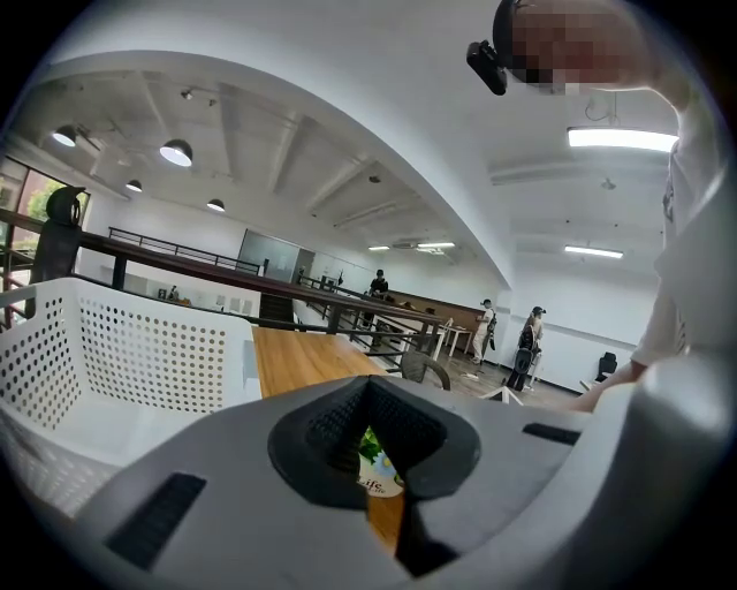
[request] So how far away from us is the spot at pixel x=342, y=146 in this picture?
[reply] 2.60m.
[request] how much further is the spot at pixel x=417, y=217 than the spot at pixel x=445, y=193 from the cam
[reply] 2.83m.
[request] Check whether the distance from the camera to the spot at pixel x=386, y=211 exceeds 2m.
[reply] Yes.
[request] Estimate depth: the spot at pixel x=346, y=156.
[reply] 2.82m.
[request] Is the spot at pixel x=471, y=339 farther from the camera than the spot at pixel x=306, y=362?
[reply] Yes.
